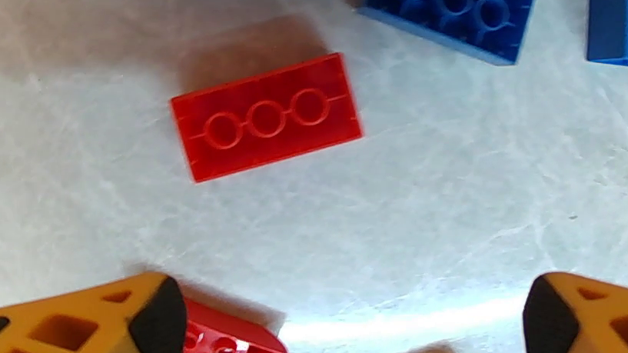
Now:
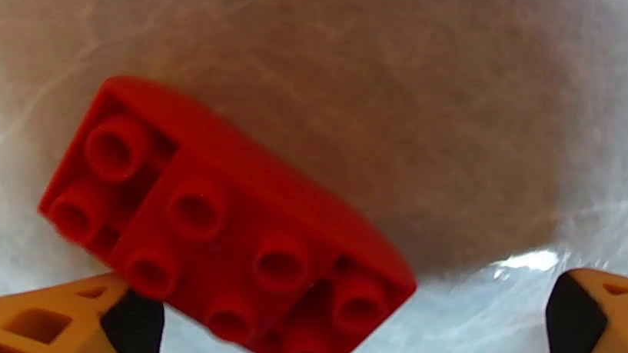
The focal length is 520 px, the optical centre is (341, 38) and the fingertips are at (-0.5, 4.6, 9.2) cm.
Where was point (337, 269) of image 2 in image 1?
[250, 351]
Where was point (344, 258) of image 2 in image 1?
[251, 347]
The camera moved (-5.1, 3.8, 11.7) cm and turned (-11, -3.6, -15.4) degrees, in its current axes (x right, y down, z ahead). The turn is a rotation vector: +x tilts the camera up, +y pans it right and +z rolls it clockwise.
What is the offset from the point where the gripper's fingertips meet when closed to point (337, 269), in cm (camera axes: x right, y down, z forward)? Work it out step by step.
Same point in image 1: (250, 351)
Lens distortion: too large to triangulate
Depth by eye ≈ 8.1 cm
Right of the camera ≈ -0.1 cm
Down from the camera ≈ 3.9 cm
Offset = (right, down, depth) - fingertips = (-0.1, 3.9, 8.1) - (-0.5, 4.6, 9.2) = (0.4, -0.7, -1.1) cm
Between the fingers? maybe
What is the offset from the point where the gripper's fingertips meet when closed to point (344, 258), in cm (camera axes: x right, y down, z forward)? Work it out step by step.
Same point in image 1: (251, 347)
Lens distortion: too large to triangulate
Depth by eye ≈ 8.1 cm
Right of the camera ≈ 0.1 cm
Down from the camera ≈ 3.7 cm
Offset = (right, down, depth) - fingertips = (0.1, 3.7, 8.1) - (-0.5, 4.6, 9.2) = (0.6, -0.9, -1.1) cm
Between the fingers? maybe
